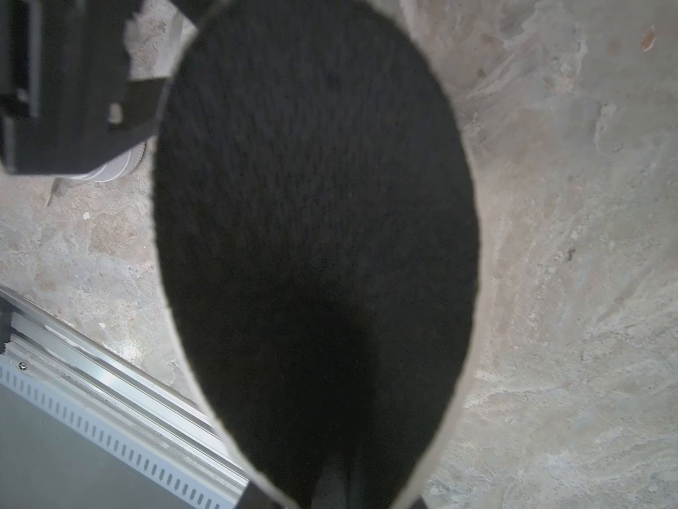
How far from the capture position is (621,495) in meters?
0.235

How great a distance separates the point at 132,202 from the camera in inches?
10.50

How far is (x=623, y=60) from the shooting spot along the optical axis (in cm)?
18.6

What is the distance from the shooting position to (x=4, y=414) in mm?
363

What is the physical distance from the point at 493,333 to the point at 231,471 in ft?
1.005

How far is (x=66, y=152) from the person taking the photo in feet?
0.336

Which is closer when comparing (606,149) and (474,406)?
(606,149)

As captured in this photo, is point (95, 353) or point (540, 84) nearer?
point (540, 84)

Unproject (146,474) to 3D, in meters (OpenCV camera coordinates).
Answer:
(-0.047, 0.050, 0.065)

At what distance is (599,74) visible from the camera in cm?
19.0

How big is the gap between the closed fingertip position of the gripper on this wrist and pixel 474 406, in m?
0.204

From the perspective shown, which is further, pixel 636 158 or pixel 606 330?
pixel 606 330

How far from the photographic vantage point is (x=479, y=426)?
246 millimetres

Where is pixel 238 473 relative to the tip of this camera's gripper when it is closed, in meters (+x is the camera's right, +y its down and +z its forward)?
(-0.110, 0.174, 0.212)

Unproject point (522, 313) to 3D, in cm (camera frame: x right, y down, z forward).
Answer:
(14.1, 4.3, 22.3)

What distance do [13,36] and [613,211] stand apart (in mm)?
301

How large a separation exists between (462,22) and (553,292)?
0.186 m

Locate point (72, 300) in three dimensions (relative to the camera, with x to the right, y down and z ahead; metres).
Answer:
(-0.299, 0.047, 0.305)

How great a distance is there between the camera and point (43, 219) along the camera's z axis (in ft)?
0.953

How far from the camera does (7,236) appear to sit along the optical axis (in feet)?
0.998

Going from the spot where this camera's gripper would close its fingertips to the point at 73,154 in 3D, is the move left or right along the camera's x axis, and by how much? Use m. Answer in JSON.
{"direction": "left", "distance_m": 0.097}

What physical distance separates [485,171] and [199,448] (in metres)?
0.383

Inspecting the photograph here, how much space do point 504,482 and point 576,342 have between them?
0.204 metres

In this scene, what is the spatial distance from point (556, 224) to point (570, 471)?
0.197 meters

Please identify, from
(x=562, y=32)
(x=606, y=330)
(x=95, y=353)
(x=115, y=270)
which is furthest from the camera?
(x=95, y=353)

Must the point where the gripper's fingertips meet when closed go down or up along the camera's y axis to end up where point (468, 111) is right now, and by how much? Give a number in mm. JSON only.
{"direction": "up", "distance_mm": 147}

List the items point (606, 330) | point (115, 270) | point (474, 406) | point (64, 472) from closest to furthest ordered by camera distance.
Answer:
point (606, 330) < point (474, 406) < point (115, 270) < point (64, 472)
